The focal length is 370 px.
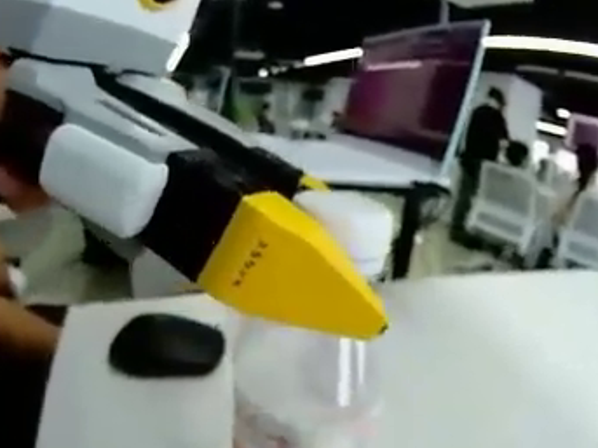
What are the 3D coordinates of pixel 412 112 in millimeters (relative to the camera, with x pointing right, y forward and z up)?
(171, 528, 175)

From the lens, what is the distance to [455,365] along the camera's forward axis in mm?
323

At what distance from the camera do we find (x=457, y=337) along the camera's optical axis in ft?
1.23

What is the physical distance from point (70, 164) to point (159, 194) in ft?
0.08

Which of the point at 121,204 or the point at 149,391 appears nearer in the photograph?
the point at 121,204

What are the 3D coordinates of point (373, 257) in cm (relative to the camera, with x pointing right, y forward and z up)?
(2.1, 10.1, -0.9)

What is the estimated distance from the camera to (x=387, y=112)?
0.59 metres

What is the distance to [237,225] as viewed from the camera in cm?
8.3

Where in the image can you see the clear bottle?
(299,389)

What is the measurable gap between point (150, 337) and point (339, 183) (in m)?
0.26

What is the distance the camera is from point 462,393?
282mm

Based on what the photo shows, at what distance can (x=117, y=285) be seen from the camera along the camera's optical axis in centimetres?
172.5

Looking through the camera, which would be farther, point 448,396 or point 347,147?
point 347,147

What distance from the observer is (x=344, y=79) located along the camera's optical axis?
4.63 metres

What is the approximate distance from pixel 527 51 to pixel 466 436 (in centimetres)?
544.6

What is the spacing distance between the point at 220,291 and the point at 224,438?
0.579 feet

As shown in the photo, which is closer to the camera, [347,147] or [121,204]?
[121,204]

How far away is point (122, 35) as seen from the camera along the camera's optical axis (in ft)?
0.36

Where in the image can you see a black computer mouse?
[166, 344]
